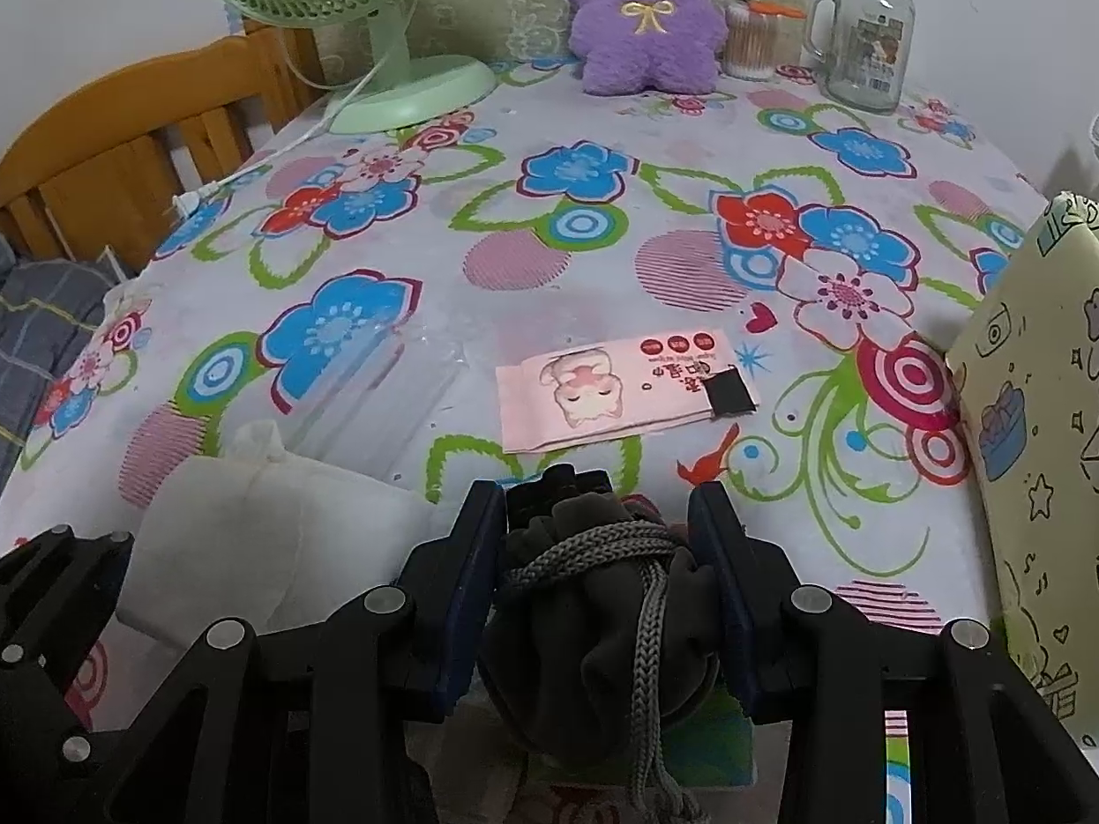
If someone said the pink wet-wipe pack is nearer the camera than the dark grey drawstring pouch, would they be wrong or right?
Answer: wrong
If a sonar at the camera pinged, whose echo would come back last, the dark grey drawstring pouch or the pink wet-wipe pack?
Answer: the pink wet-wipe pack
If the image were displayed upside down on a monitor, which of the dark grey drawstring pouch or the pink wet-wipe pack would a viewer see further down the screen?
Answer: the pink wet-wipe pack
